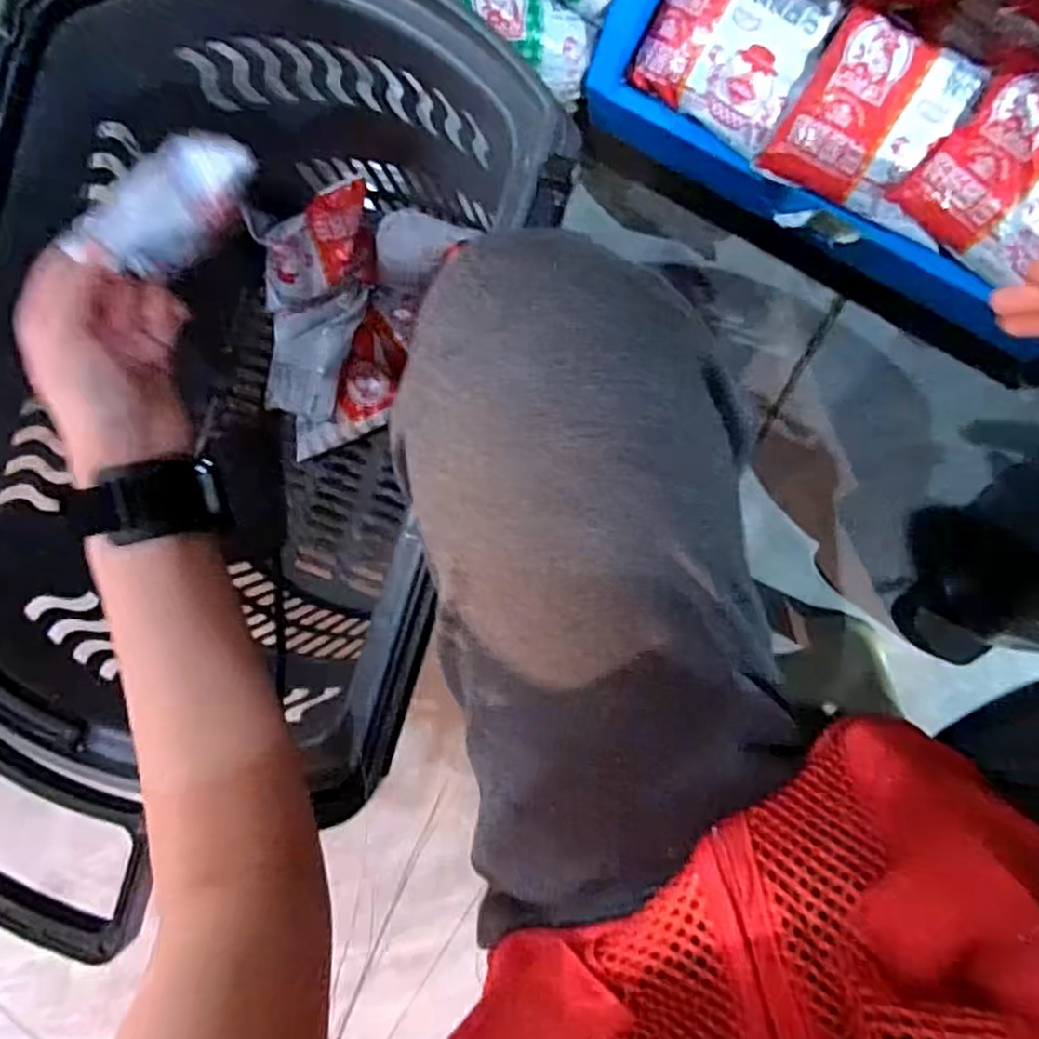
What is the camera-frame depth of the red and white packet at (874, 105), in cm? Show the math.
Edge pixels: (918, 37), (821, 196)
Actual size across the view ≈ 12.6 cm
Apparent size = √((918 - 821)² + (196 - 37)²) = 186 px
Focal length ≈ 710 px
Depth = focal length · actual size / apparent size = 710 · 12.6 / 186 = 48.1 cm
